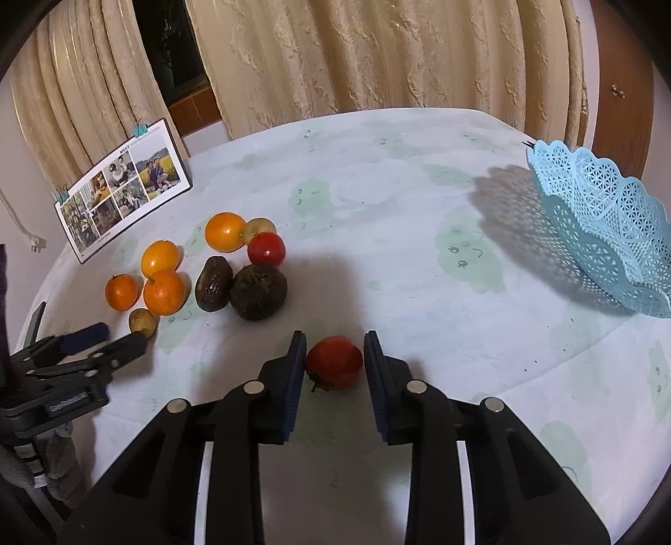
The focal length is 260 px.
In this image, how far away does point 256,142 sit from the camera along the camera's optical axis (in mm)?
416

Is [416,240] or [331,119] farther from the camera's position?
[331,119]

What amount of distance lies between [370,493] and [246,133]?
0.77 m

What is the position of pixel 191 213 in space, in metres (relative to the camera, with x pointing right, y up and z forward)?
(-0.190, 0.083, 0.305)

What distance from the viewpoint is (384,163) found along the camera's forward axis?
283 mm

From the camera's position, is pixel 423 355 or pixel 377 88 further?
pixel 377 88

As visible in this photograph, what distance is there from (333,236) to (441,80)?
73.0 cm

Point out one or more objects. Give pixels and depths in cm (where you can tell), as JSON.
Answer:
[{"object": "round table", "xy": [399, 201], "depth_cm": 22.4}, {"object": "light-blue lace basket", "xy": [604, 227]}]

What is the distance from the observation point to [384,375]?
84 millimetres

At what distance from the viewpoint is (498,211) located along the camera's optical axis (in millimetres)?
191

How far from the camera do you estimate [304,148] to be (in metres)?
0.36

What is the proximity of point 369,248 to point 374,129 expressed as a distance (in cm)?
29.0

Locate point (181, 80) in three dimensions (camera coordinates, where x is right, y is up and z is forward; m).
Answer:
(-0.537, 0.695, 0.602)

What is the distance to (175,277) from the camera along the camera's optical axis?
0.18 m

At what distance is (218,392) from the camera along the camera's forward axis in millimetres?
134

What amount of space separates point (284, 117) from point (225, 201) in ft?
1.43

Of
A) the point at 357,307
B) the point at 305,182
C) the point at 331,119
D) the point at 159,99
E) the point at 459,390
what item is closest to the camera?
the point at 459,390

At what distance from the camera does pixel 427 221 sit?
0.20 m
